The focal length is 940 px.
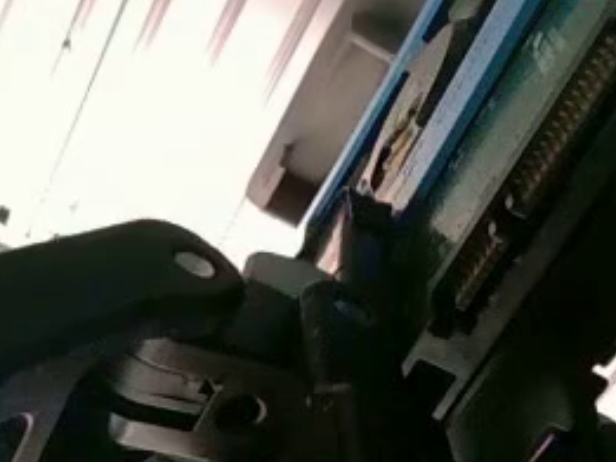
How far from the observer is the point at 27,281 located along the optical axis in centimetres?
9.7

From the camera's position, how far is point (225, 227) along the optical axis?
65.8 cm

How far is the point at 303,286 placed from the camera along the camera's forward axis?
12.5cm

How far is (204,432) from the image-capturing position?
0.11 m

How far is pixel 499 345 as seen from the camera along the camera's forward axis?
0.405 feet

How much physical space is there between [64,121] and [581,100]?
1.840 ft

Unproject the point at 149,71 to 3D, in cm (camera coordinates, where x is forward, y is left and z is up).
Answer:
(62.1, 9.9, 9.9)

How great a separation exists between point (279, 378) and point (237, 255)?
0.56 m

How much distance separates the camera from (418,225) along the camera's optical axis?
0.15 metres

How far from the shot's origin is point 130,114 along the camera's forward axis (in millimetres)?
634

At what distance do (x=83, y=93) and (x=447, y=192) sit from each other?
516 mm

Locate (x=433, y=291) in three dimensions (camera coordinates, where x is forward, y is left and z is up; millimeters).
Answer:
(129, -17, -8)

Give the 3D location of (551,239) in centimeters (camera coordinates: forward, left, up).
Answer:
(11.9, -3.1, -0.1)

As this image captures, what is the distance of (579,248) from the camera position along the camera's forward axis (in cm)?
11.7

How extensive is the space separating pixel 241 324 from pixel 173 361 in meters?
0.01

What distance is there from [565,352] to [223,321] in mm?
46

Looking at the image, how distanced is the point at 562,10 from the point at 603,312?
0.04 metres

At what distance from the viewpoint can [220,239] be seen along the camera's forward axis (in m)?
0.66
